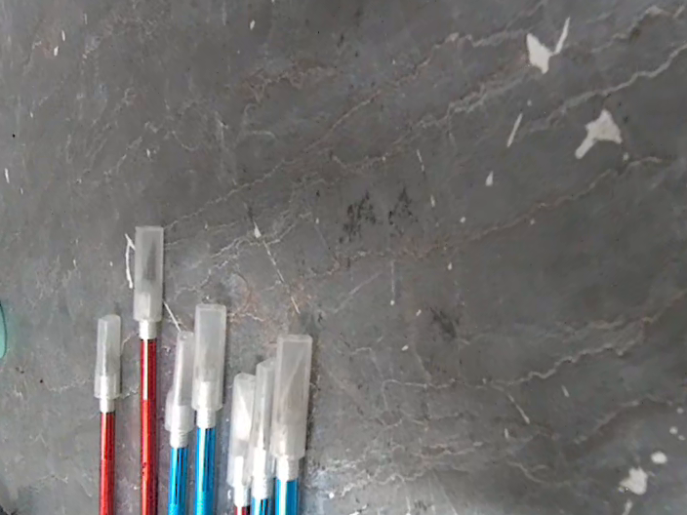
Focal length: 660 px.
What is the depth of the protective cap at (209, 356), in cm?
25.0
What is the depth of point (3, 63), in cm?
43.7
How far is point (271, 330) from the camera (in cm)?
24.2
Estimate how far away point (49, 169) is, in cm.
39.3
